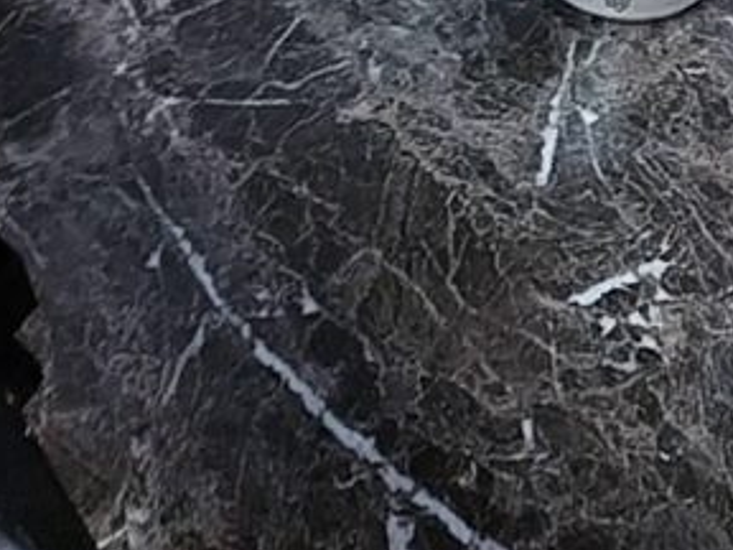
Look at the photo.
Along the camera's viewing axis, pixel (x=418, y=332) is 12.3 inches out.
The vector from pixel (x=571, y=510) to pixel (x=418, y=332) has a length of 3.3 inches.
From the lens, pixel (x=197, y=436) is about 12.0 inches away.
